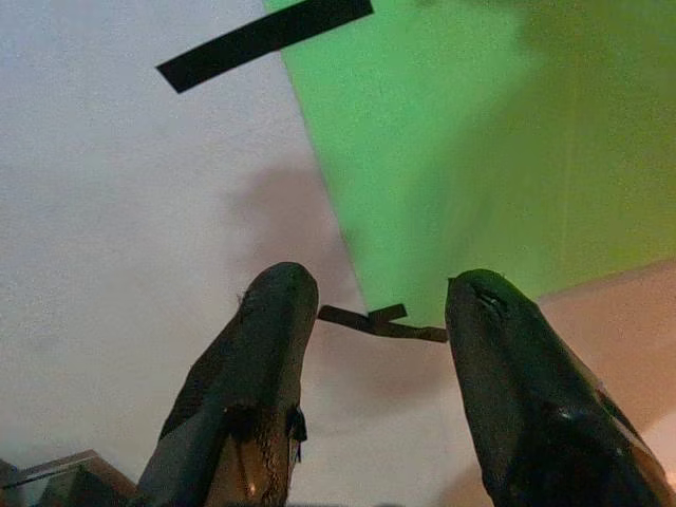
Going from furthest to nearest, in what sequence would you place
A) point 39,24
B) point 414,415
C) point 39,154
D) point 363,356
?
point 414,415 → point 363,356 → point 39,154 → point 39,24

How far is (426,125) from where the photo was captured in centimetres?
26.0

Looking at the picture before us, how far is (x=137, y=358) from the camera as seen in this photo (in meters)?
0.35

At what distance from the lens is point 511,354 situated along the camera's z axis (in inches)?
2.71

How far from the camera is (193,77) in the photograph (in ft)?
0.76

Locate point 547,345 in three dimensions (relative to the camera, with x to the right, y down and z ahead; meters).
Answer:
(0.033, 0.015, 0.068)

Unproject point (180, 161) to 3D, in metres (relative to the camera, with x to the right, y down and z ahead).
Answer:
(-0.097, -0.055, 0.259)

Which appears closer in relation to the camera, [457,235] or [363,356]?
[457,235]

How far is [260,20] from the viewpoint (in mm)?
220

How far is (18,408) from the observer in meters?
0.37

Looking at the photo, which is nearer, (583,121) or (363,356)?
(583,121)

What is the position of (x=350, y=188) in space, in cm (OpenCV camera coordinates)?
(0.6, -4.1, 27.9)

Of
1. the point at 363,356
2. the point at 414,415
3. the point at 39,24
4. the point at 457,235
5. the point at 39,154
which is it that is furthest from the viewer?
the point at 414,415

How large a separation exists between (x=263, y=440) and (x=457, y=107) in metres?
0.24

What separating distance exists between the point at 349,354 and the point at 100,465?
0.927ft

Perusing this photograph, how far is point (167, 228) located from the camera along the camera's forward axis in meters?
0.28

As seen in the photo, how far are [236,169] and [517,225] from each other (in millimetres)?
199

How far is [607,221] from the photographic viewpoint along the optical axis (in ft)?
1.03

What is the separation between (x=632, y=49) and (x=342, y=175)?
17.9 centimetres

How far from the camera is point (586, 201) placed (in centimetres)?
30.2

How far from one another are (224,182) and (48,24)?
0.374 ft

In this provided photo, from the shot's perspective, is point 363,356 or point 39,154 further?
point 363,356

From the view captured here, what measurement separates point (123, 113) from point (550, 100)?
247 mm
